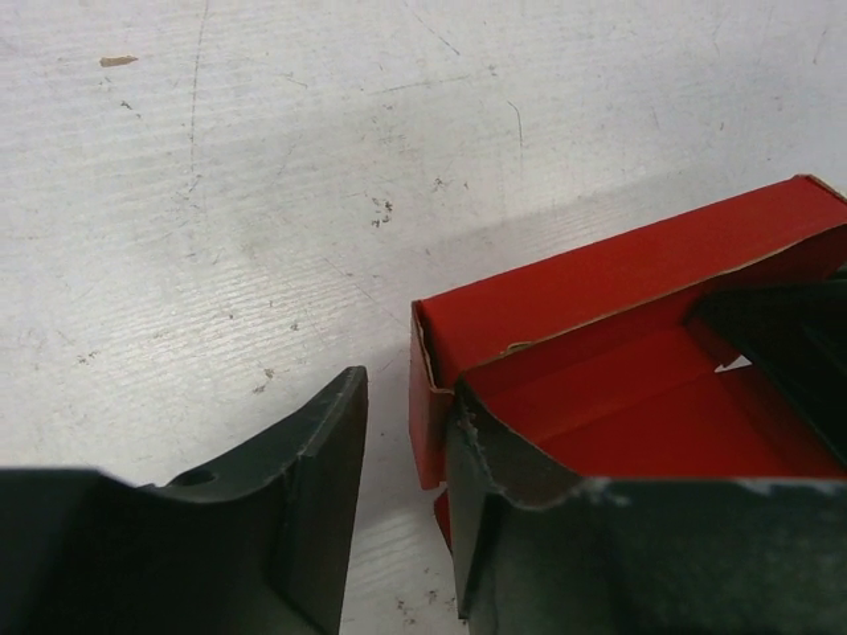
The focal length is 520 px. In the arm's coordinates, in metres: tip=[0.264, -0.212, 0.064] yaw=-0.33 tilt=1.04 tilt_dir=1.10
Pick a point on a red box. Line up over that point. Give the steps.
Red box: at (575, 347)
Going straight down, the gripper lands at: (403, 383)
Offset right in the image: about 0.066 m
Offset up in the image: about 0.014 m
Image right, in the arm's axes = (cos(yaw), sin(yaw)) = (cos(-0.33), sin(-0.33)) = (0.946, -0.324)
Image up, in the arm's axes = (-sin(yaw), cos(yaw)) = (0.324, 0.946)
Move = offset right * image right + offset up * image up = 0.066 * (0.946, -0.324) + 0.014 * (0.324, 0.946) = (0.067, -0.008) m
Goal = tip + move = (0.264, -0.212) + (0.067, -0.008) = (0.331, -0.220) m
Length of the move = sqrt(0.067^2 + (-0.008)^2) = 0.067 m
Already lined up (within 0.02 m)? 0.067 >= 0.02, so no
